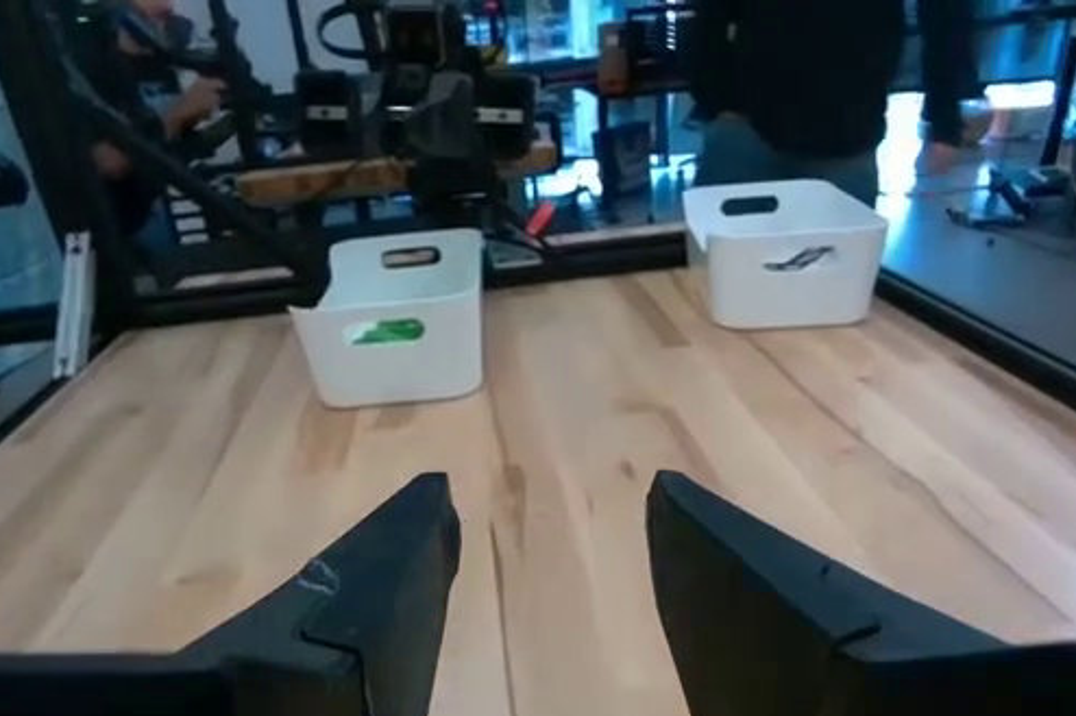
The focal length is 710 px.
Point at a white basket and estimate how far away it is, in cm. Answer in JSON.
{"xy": [390, 334], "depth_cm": 49.9}
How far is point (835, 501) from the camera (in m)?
0.372
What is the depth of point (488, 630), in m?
0.314
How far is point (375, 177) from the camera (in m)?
1.725
